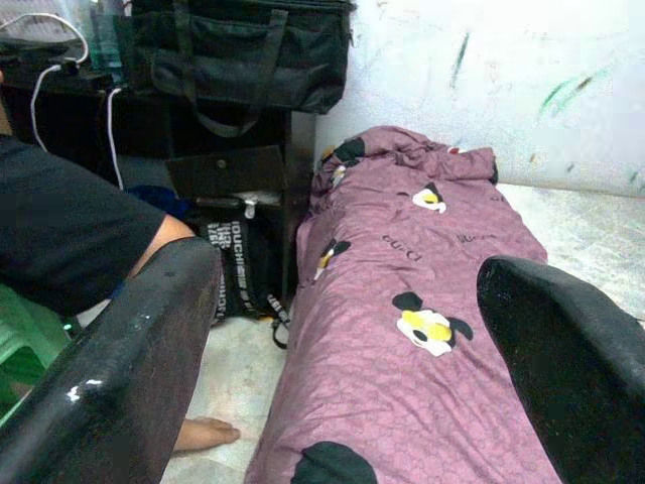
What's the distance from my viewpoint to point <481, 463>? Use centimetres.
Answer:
Roughly 45.0 centimetres.
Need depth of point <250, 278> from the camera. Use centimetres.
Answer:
Depth: 111.6 centimetres.
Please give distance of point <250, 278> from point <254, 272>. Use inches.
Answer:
Around 0.8 inches.
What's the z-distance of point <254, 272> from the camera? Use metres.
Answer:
Looks like 1.120 metres.
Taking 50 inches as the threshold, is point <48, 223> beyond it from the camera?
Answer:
No
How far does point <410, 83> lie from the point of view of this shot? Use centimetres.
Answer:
Roughly 116.1 centimetres from the viewpoint.
